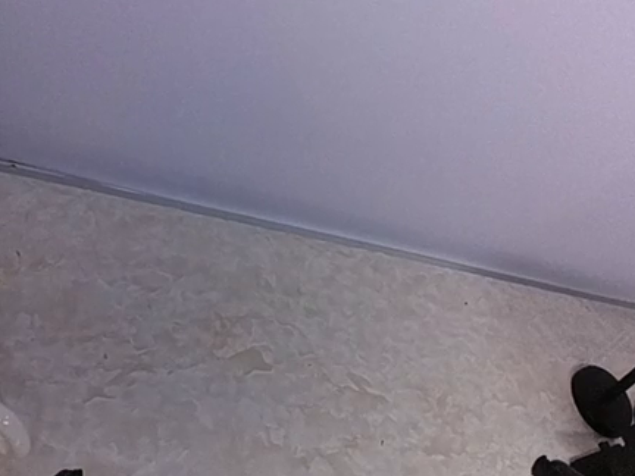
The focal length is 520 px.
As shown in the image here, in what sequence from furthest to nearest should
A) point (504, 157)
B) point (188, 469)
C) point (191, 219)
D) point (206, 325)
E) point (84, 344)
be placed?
point (504, 157), point (191, 219), point (206, 325), point (84, 344), point (188, 469)

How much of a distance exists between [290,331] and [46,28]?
40.3 centimetres

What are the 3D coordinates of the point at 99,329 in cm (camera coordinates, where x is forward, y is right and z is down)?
(43.5, -19.6, 8.3)

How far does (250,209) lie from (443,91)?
0.896ft

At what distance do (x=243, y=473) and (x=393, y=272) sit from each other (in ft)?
1.11

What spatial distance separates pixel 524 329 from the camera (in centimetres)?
66.9

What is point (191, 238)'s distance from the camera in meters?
0.56

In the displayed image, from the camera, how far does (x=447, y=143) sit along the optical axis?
0.61 m

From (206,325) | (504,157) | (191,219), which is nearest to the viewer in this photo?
(206,325)

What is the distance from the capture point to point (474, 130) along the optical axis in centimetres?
59.7

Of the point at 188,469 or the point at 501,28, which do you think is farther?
the point at 501,28

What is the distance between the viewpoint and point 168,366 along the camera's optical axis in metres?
0.44

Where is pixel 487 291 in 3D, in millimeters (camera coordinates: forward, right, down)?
(703, 239, 75)

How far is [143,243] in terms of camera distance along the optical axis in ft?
1.73

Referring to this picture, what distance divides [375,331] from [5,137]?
1.604ft

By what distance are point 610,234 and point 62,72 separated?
80.7cm

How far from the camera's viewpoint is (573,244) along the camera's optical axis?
75.5 centimetres

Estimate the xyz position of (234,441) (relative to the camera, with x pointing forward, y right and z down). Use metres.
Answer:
(0.410, -0.069, 0.171)

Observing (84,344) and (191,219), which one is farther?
(191,219)

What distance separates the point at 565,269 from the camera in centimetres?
79.6

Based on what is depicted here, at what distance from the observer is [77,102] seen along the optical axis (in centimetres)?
51.5

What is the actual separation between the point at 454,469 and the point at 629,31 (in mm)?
535

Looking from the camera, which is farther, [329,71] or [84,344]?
[329,71]
